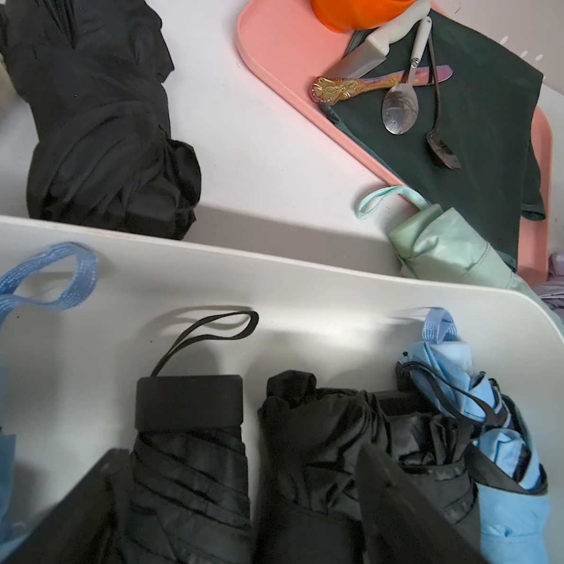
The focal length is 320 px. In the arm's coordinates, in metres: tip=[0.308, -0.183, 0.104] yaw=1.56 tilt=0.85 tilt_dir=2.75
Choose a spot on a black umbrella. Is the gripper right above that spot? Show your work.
Black umbrella: at (189, 418)
Going straight down, the gripper lands at: (194, 432)
Error right in the picture: about -0.003 m
Error up in the picture: about 0.006 m
Picture right, in the arm's axes = (cos(yaw), sin(yaw)) = (cos(1.56), sin(1.56)) = (0.011, 1.000)
Picture up, in the arm's axes = (-sin(yaw), cos(yaw)) = (-1.000, 0.011)
Move = error right * picture right + error up * picture up = -0.003 * (0.011, 1.000) + 0.006 * (-1.000, 0.011) = (-0.006, -0.003) m
New position = tip + move = (0.308, -0.183) + (-0.006, -0.003) = (0.302, -0.186) m
Length of the move = sqrt((-0.006)^2 + (-0.003)^2) = 0.007 m
Lined up (within 0.02 m)? 0.007 < 0.02, so yes
